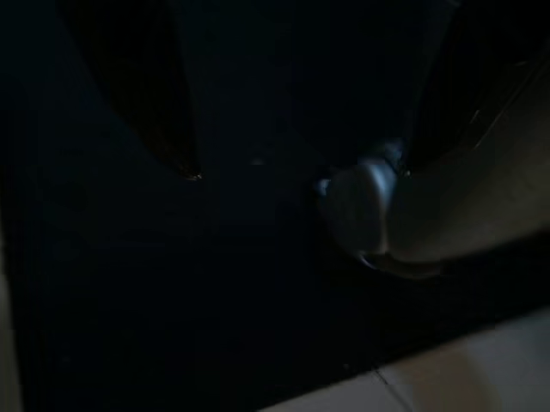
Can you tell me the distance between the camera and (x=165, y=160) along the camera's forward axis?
0.300 ft

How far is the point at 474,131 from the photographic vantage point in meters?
0.079

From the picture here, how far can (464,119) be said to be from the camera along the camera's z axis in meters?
0.079

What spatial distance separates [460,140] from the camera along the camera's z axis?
0.270 feet

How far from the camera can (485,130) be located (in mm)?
77
